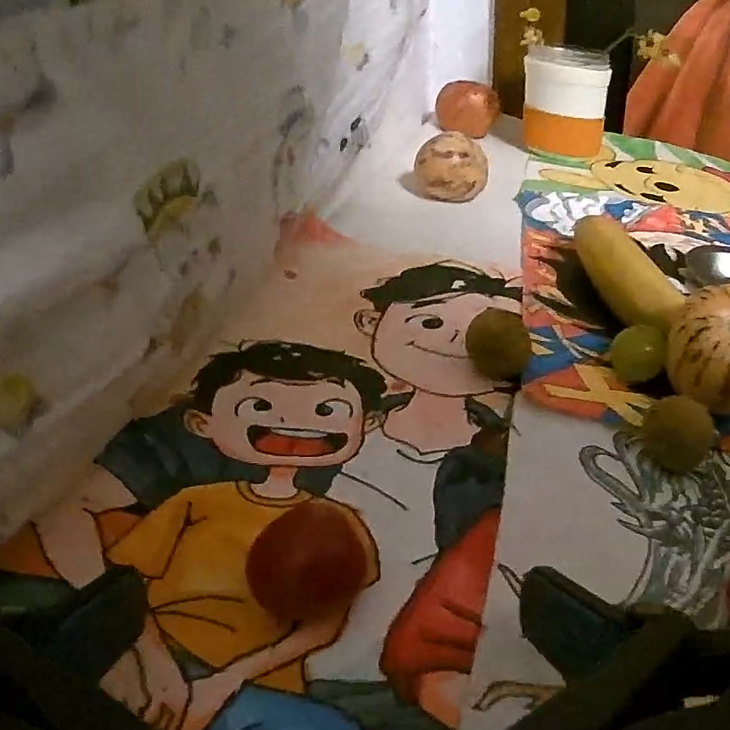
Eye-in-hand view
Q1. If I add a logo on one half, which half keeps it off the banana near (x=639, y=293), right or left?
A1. left

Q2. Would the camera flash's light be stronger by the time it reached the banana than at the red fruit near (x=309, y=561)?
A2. no

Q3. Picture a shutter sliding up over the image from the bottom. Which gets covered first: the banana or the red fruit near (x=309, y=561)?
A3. the red fruit

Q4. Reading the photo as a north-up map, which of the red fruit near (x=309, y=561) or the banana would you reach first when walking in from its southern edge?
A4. the red fruit

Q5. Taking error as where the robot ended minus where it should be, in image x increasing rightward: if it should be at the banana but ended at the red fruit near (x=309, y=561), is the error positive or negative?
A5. negative

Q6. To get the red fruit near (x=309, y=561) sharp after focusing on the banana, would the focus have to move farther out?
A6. no

